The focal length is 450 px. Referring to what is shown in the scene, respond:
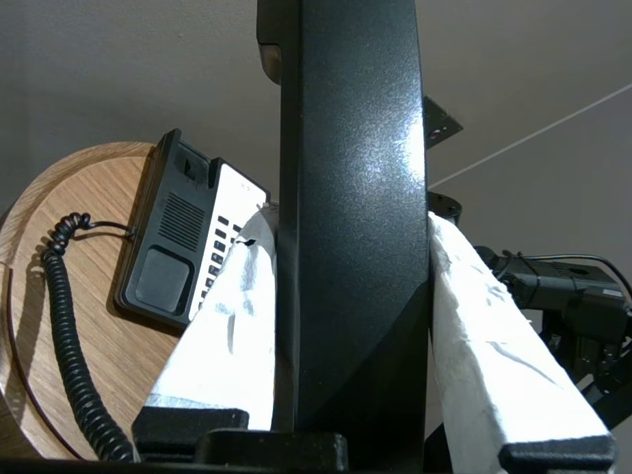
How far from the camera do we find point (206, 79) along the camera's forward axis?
55.4cm

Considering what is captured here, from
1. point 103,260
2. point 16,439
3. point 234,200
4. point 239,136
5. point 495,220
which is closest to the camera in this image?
point 16,439

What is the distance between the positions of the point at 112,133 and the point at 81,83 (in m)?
0.102

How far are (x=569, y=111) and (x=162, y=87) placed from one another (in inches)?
32.45

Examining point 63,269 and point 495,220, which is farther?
point 495,220

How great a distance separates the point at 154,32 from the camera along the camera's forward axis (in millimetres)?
469

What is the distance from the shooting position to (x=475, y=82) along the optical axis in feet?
2.447

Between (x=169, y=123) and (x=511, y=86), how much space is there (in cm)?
58.4

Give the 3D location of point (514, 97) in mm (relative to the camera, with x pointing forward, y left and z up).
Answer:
(825, -364, 256)

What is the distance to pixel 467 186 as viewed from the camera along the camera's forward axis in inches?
42.67

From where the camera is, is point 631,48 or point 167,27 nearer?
point 167,27

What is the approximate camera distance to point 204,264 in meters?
0.471

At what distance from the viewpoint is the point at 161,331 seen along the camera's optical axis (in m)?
0.439

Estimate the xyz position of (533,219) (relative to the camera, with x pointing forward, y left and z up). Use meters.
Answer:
(0.983, -0.478, 0.039)

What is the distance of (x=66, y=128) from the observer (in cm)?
56.0

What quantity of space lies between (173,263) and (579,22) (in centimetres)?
67.7

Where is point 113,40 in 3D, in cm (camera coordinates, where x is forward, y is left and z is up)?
(46.3, 21.2, 20.5)

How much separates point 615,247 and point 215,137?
792mm

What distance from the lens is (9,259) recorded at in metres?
0.353

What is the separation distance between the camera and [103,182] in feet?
1.494

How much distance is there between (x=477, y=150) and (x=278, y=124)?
52.4 centimetres

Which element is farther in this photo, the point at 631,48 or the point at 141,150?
the point at 631,48

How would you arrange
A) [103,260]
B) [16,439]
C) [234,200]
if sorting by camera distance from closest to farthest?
[16,439] → [103,260] → [234,200]
